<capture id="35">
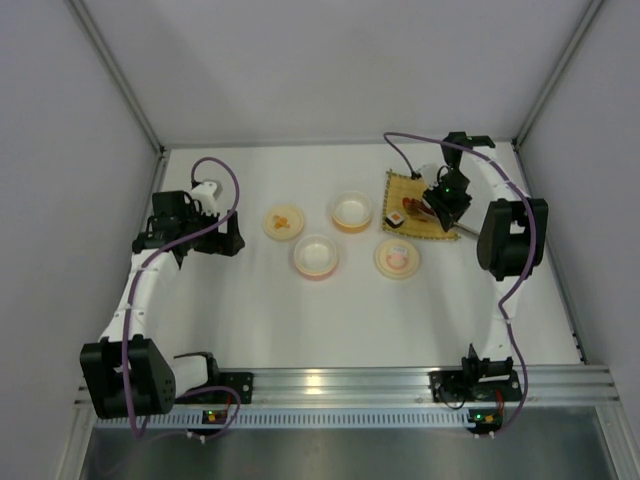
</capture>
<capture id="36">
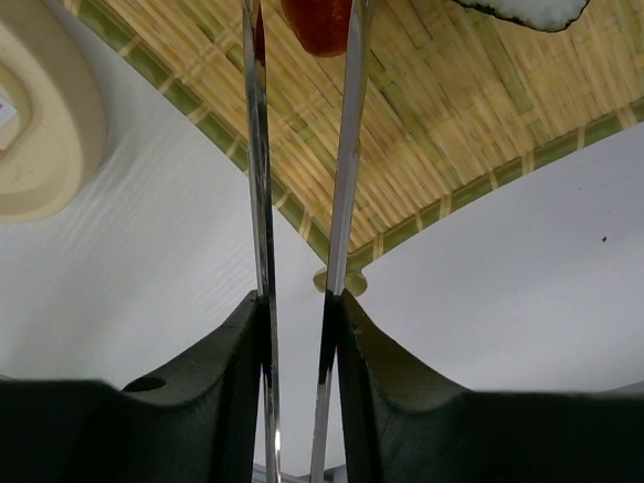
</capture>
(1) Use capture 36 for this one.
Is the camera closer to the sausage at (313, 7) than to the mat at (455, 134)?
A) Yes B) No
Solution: A
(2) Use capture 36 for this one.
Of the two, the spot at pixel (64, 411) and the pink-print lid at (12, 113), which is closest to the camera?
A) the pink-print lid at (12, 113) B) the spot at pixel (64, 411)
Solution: B
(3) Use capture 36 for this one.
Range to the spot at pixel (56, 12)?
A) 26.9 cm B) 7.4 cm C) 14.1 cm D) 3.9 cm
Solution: C
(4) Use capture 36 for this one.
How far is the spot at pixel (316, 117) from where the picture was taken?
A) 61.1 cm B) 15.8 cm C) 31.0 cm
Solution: B
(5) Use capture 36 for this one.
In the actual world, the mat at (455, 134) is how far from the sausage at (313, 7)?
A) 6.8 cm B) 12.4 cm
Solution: A
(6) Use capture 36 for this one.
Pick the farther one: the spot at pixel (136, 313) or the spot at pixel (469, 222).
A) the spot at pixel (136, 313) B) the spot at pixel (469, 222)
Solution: A
